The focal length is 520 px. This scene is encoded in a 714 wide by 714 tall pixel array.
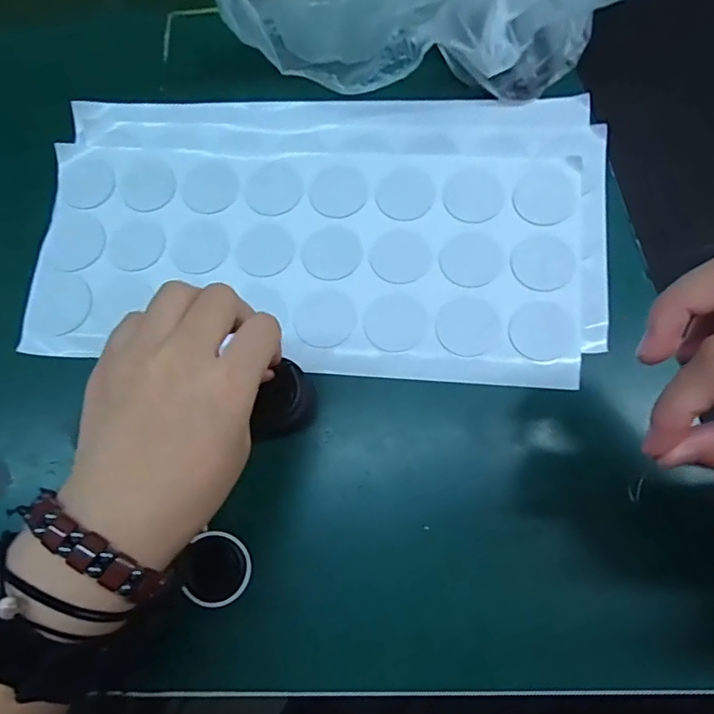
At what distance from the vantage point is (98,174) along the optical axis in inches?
13.73

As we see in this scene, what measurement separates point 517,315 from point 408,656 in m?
0.21

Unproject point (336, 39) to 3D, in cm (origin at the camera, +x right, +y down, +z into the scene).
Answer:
(-1.3, -19.9, 34.6)

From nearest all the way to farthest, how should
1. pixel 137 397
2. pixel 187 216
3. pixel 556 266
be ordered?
pixel 137 397, pixel 556 266, pixel 187 216

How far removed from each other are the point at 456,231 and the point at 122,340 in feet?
0.64

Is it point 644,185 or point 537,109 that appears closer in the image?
point 537,109

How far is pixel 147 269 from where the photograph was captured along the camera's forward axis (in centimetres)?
32.6

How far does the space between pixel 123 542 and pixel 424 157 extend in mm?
271

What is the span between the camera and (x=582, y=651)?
28.6 cm

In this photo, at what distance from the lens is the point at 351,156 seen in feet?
1.11

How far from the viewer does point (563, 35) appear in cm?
31.8

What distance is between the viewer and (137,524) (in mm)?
193

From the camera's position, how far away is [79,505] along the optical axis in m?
0.20

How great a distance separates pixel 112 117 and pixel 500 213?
0.26 meters

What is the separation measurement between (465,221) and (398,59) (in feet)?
0.34

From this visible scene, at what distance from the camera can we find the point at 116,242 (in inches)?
13.10

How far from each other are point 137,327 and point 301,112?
20.0 cm

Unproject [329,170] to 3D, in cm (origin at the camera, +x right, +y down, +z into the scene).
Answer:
(-1.7, -11.6, 33.7)

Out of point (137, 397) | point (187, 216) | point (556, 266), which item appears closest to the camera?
point (137, 397)

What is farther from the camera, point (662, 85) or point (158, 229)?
point (662, 85)

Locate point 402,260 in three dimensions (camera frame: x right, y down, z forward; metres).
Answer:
(0.027, -0.056, 0.314)

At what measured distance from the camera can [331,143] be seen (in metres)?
0.34

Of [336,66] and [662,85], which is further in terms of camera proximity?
[662,85]
